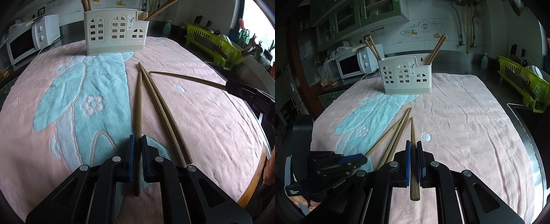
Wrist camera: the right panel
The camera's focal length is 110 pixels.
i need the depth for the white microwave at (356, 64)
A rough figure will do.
Around 78 centimeters
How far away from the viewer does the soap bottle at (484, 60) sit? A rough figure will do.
Around 71 centimeters
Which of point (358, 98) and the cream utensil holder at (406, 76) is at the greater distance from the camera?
Point (358, 98)
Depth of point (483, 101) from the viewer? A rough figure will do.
Around 31 centimeters
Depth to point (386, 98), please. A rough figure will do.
Around 39 centimeters
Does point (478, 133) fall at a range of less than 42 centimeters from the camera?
Yes
